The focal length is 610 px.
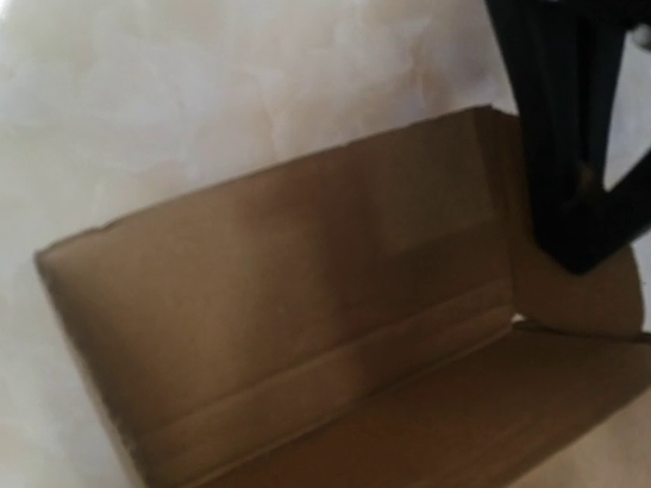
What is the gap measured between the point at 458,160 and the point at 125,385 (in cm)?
9.5

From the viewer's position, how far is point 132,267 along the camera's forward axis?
12.2cm

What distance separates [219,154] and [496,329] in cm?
8.4

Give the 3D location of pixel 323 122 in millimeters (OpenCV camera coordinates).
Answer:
(-1, -31, 154)

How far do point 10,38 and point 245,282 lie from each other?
79 mm

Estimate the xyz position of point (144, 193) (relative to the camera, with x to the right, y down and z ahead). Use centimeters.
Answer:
(-4.2, -1.2, 13.6)

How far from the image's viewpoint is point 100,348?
120 millimetres

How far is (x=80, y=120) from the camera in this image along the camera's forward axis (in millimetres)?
132

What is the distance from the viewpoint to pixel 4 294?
123mm

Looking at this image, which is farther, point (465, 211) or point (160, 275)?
point (465, 211)

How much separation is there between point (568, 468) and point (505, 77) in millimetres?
123

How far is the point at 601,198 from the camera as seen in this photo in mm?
114

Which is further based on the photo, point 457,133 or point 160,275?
point 457,133

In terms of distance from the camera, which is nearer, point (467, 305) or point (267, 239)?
point (267, 239)

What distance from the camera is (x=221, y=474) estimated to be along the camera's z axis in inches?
5.08

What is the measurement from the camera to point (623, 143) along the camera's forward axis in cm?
19.4

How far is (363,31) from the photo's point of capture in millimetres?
160

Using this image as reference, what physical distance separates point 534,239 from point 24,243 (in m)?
0.116

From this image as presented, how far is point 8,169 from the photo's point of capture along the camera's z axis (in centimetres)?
12.5

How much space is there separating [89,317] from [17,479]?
0.139ft

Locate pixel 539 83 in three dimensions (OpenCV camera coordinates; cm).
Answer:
(4.1, -3.1, 11.1)
